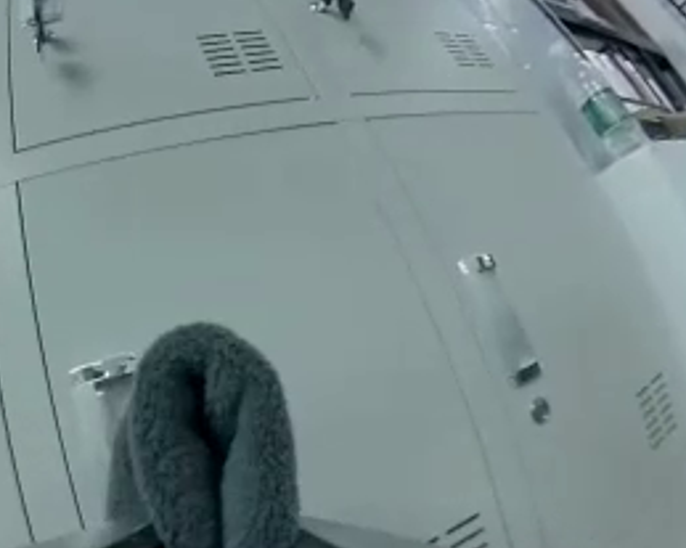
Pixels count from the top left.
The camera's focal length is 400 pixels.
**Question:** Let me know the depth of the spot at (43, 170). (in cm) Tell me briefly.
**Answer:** 23.5 cm.

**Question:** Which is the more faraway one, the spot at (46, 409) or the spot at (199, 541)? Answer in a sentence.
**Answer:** The spot at (46, 409) is farther.

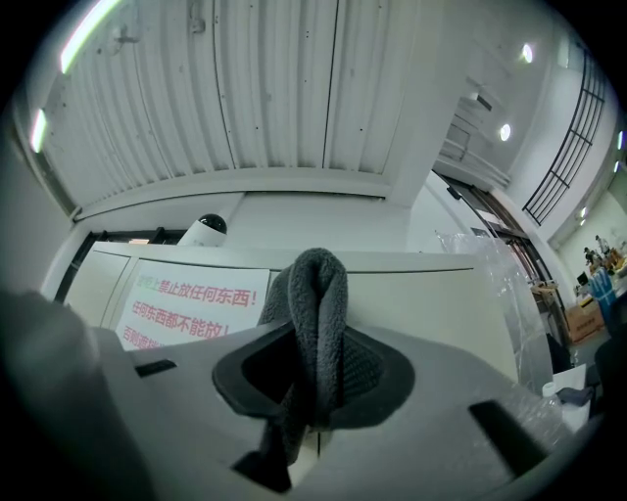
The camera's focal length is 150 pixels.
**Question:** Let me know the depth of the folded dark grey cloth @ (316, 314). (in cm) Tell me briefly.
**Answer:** 8.8 cm.

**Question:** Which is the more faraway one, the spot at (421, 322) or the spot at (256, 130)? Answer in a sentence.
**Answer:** The spot at (256, 130) is farther.

